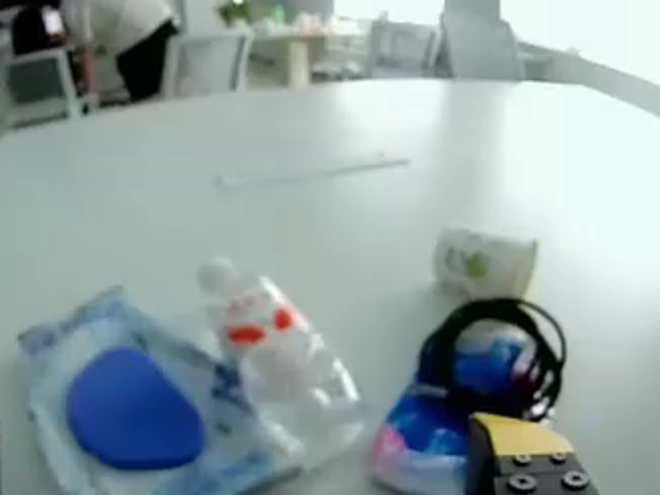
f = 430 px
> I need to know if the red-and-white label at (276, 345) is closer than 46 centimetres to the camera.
yep
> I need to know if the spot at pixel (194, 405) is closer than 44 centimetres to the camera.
yep
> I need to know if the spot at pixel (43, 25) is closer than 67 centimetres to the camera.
nope
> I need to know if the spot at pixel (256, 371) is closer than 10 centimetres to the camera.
nope
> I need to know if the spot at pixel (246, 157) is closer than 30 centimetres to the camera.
nope
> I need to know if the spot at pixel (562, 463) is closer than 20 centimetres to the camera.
yep
